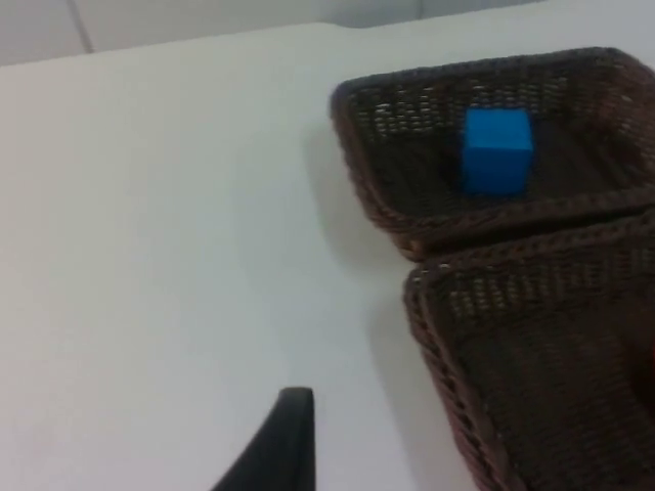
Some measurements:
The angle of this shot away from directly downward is 42°.
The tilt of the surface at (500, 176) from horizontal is 89°.
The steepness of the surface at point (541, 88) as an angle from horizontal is 70°.
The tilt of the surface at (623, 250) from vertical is 15°.
